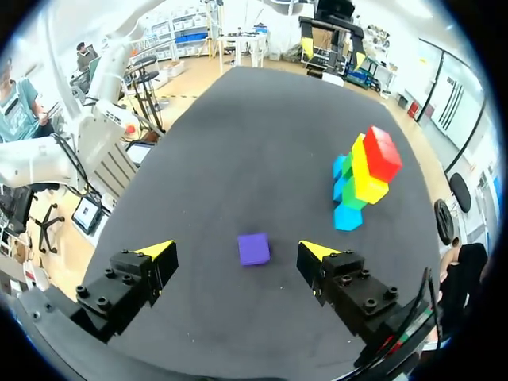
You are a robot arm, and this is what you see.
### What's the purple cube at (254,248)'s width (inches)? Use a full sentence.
The breadth of the purple cube at (254,248) is about 1.2 inches.

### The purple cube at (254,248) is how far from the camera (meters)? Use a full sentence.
The purple cube at (254,248) lies at roughly 0.161 meters from the camera.

